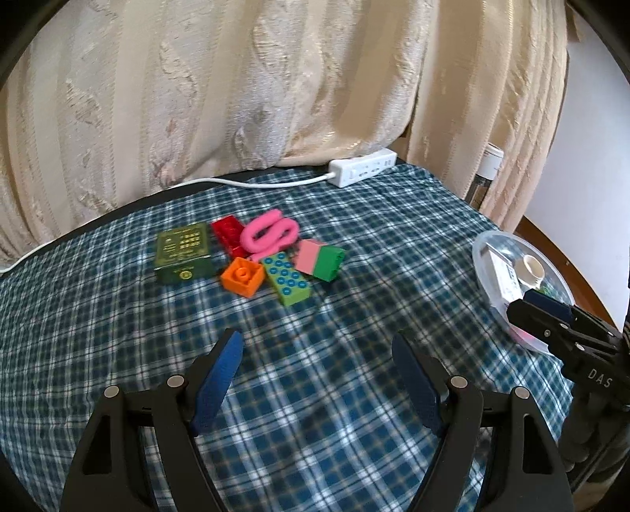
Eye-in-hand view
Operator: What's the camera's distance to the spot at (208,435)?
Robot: approximately 140 mm
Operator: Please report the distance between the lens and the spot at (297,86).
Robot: approximately 306 mm
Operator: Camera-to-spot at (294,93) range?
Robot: approximately 307 mm
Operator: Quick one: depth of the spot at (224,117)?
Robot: approximately 292 mm
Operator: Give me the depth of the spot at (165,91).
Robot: approximately 245 mm
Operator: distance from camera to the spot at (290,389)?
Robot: approximately 177 mm
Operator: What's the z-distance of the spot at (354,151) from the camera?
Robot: approximately 383 mm
